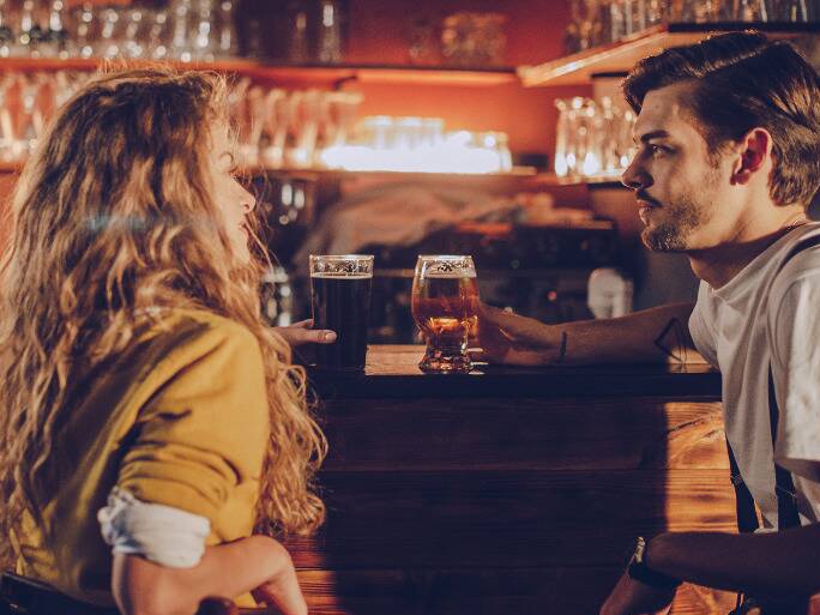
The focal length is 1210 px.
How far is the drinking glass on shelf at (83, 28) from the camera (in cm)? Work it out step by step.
Endpoints: (83, 4), (80, 58)
True span: about 18.8 cm
Span in the image = sqrt((83 - 80)^2 + (58 - 4)^2) = 54 px
Depth = focal length * true span / span in the image = 1210 * 18.8 / 54 = 421.3 cm
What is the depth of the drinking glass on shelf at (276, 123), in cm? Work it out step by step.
Endpoints: (278, 88), (272, 167)
True span: about 28.4 cm
Span in the image = sqrt((278 - 272)^2 + (167 - 88)^2) = 79 px
Depth = focal length * true span / span in the image = 1210 * 28.4 / 79 = 435.0 cm
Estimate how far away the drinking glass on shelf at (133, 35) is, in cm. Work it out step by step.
Endpoints: (132, 7), (132, 58)
True span: about 17.8 cm
Span in the image = 58 - 7 = 51 px
Depth = focal length * true span / span in the image = 1210 * 17.8 / 51 = 422.3 cm
